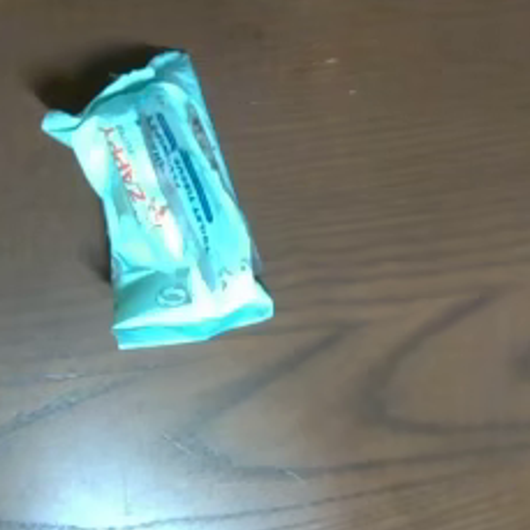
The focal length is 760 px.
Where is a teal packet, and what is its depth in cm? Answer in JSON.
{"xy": [190, 295], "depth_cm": 31.4}
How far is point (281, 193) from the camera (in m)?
0.36
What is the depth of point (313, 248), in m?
0.37
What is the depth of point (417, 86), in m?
0.37
